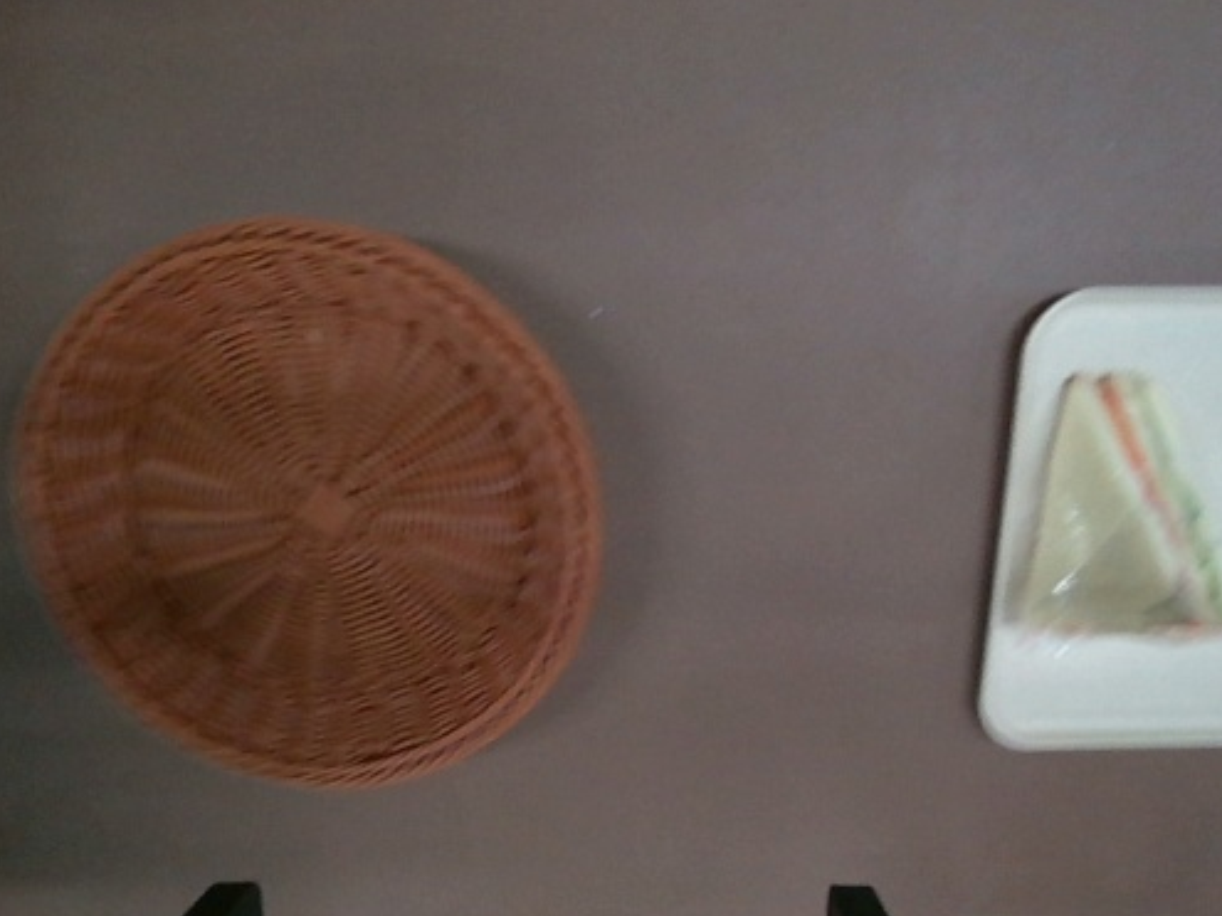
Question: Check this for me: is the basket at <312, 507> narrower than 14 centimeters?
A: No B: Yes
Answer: A

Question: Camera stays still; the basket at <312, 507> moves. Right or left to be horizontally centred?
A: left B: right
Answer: B

